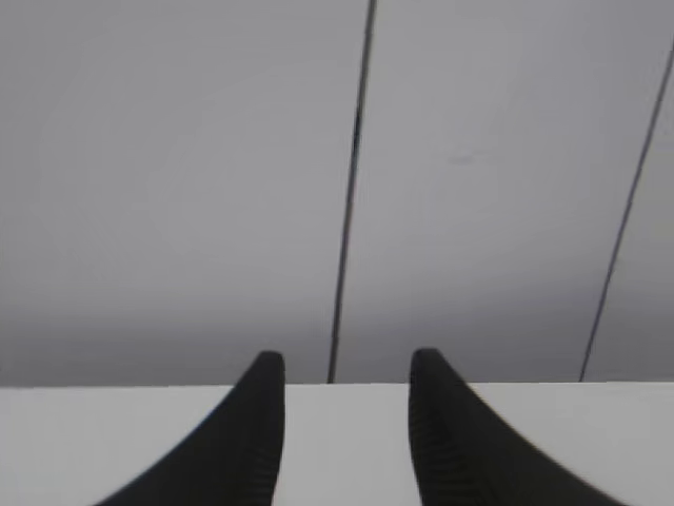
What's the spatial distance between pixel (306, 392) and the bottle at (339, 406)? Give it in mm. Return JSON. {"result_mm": null}
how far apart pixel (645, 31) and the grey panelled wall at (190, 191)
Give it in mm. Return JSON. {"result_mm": 516}
